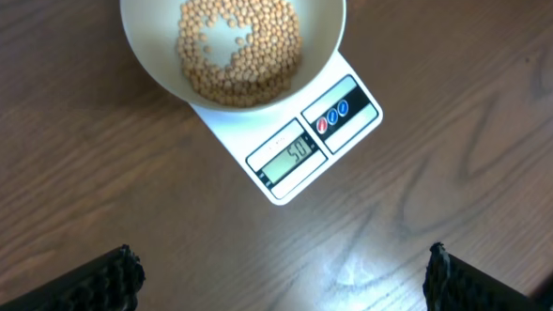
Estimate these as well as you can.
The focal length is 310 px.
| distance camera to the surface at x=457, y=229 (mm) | 329 |
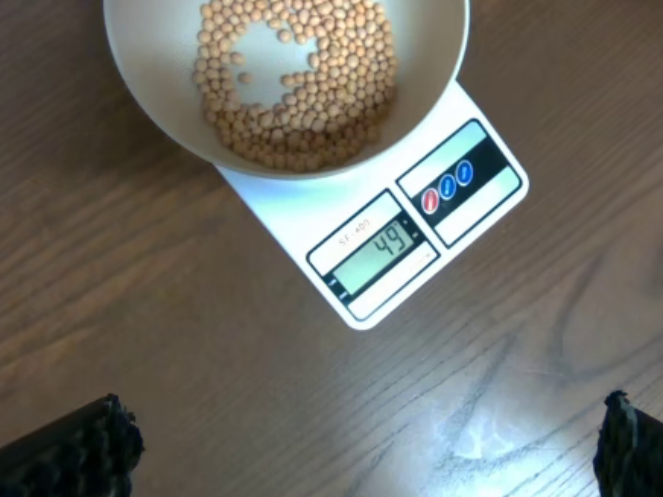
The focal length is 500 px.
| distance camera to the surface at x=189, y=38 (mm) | 286 |
